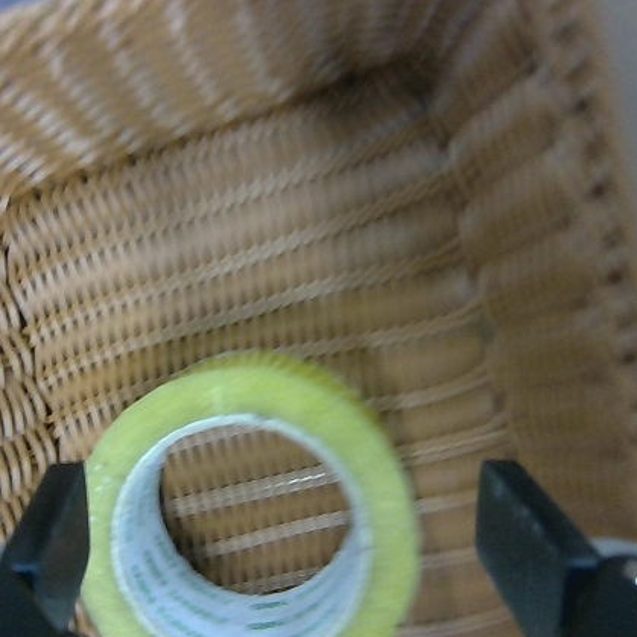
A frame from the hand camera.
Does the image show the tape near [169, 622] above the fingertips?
No.
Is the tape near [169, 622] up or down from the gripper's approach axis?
Shift down.
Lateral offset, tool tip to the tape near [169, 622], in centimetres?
3.4 cm left, more or less.
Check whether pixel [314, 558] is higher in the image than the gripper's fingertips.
No.
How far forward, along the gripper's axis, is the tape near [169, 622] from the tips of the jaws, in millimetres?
I'd say 66 mm.
